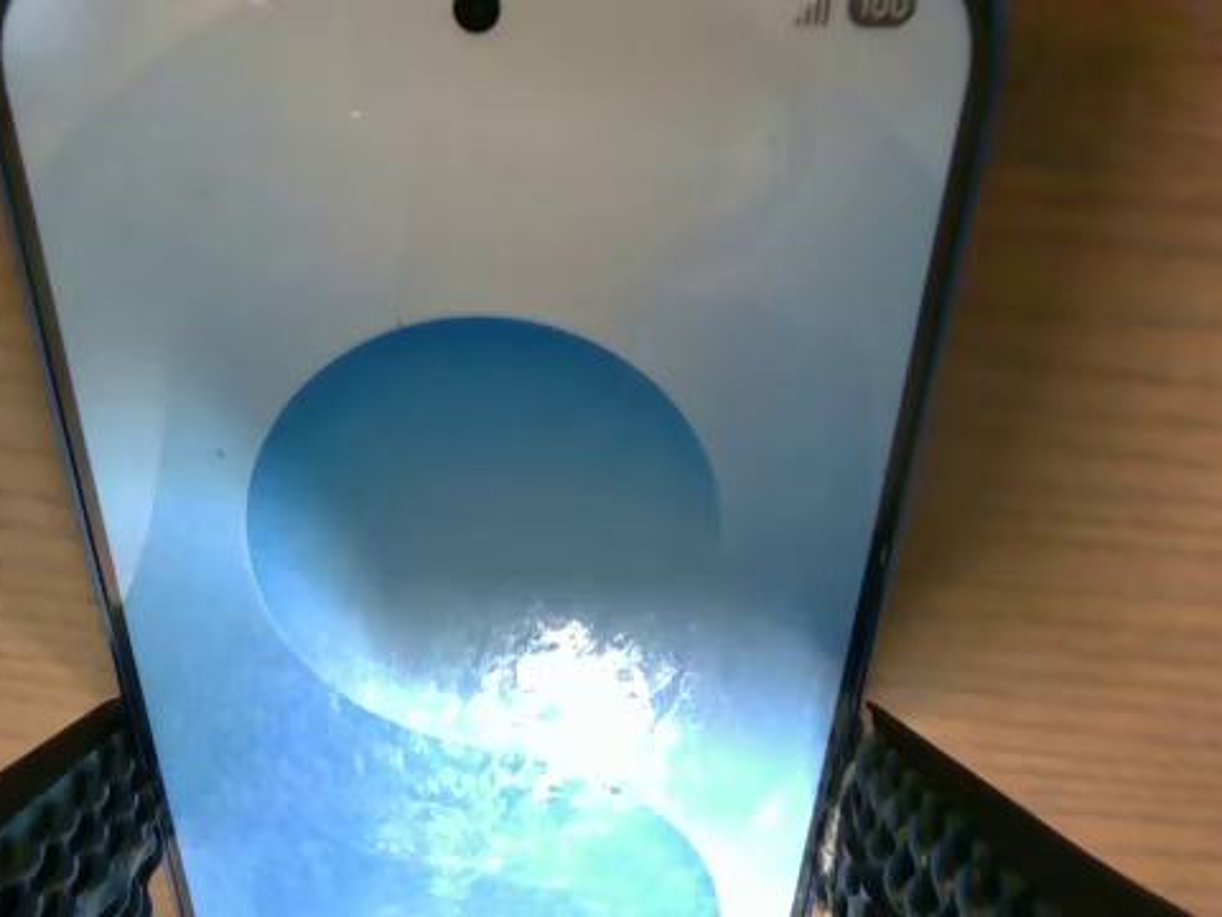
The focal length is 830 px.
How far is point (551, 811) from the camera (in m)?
0.091
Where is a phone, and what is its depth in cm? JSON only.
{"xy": [487, 263], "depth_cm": 6.9}
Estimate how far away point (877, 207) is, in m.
0.068
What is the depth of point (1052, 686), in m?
0.093
